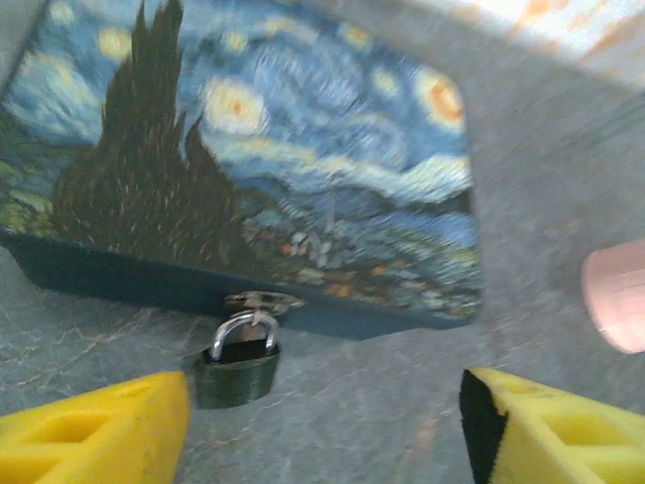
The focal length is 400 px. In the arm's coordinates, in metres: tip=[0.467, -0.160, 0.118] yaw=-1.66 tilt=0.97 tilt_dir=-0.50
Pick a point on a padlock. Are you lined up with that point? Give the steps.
Padlock: pixel (234, 372)
Spot straight below the gripper: (222, 400)
Error right in the image ≈ 0.000 m
Error up in the image ≈ 0.010 m
Image right, in the arm's axes = (cos(yaw), sin(yaw)) = (cos(-1.66), sin(-1.66)) = (-0.089, -0.996)
Image up, in the arm's axes = (-sin(yaw), cos(yaw)) = (0.996, -0.089)
Move = error right × image right + error up × image up = 0.000 × (-0.089, -0.996) + 0.010 × (0.996, -0.089) = (0.010, -0.001) m
Target = tip + move = (0.467, -0.160) + (0.010, -0.001) = (0.477, -0.161) m
Distance to move = √(0.010² + (-0.001)²) = 0.010 m
Lined up (within 0.02 m)? 0.010 < 0.02, so yes
